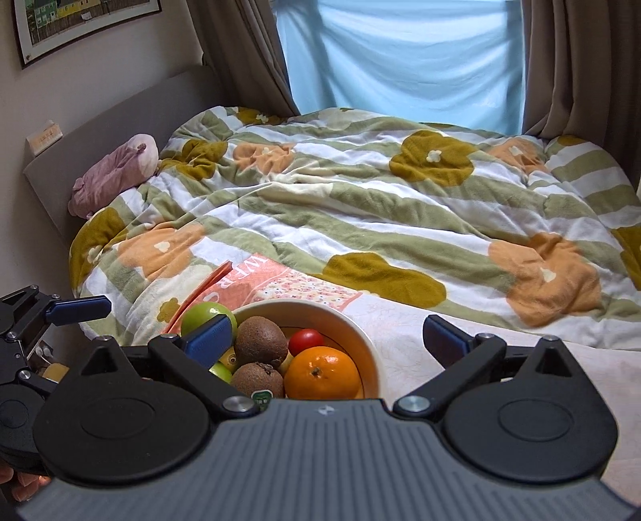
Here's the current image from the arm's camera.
In this image, the depth of the cherry tomato seen at (306, 340) is roughly 273mm.
In this image, the depth of the pink plush toy seen at (112, 176) is roughly 867mm.
In this image, the depth of the flowered quilt seen at (400, 208) is roughly 716mm.
In this image, the depth of the orange-pink magazine seen at (256, 284) is roughly 385mm.
In this image, the depth of the cream bowl seen at (355, 340) is roughly 268mm.
In this image, the depth of the surface at (147, 370) is roughly 77mm.
